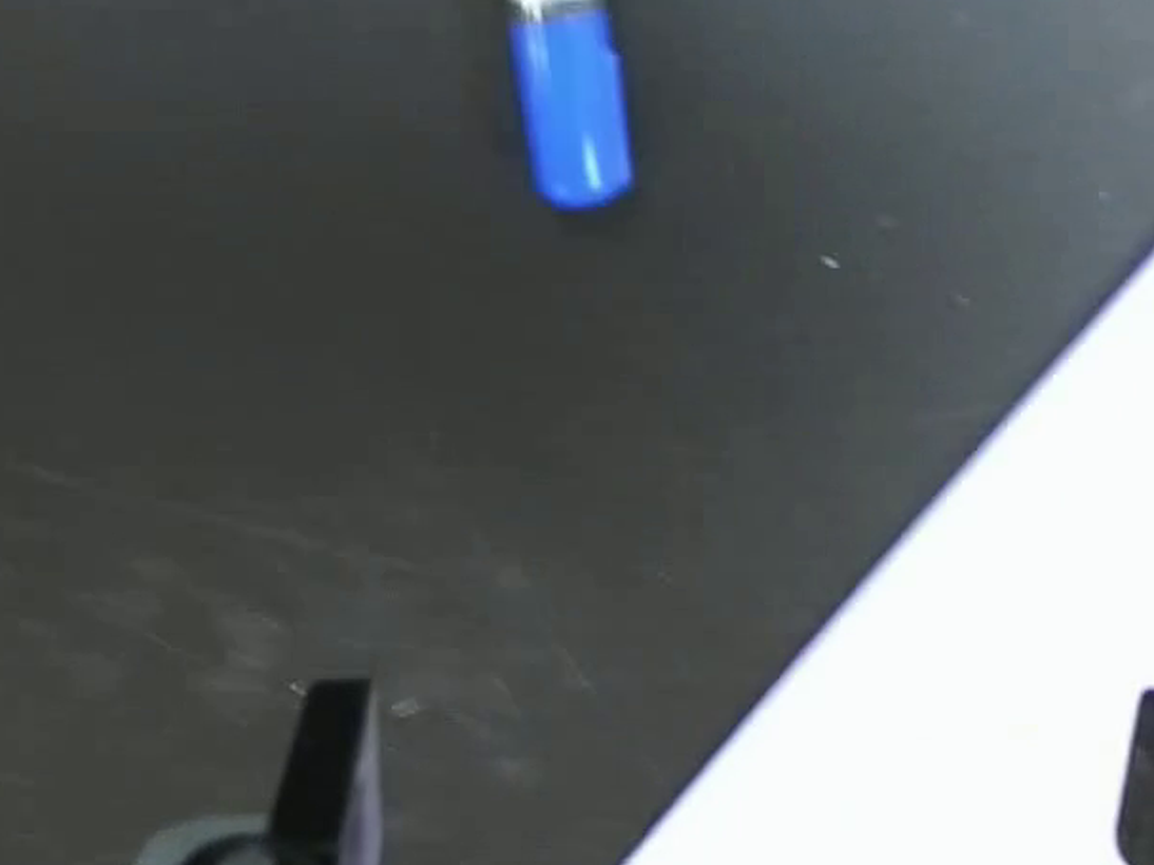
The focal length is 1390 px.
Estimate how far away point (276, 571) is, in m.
0.358
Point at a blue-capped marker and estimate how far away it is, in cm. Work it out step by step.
Pixel: (571, 90)
Edges: (512, 52), (609, 36)
Span in pixels = √((609 − 512)² + (52 − 36)²) = 98 px
Actual span ≈ 1.8 cm
Depth = focal length × actual span ÷ span in pixels = 1390 × 1.8 ÷ 98 = 25.5 cm
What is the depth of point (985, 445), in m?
0.309
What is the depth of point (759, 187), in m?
0.286
